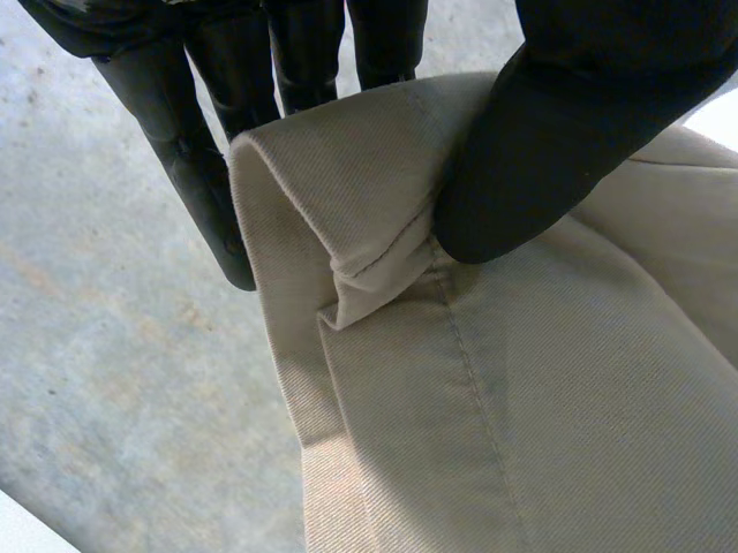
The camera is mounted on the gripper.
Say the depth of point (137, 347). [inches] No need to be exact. About 25 in.
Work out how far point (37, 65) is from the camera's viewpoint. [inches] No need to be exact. About 25 in.
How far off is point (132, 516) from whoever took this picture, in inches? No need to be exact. About 24 in.
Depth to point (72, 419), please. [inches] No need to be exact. About 24 in.
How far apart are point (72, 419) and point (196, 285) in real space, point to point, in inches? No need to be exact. About 10 in.
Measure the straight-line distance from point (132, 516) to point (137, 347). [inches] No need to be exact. About 9 in.
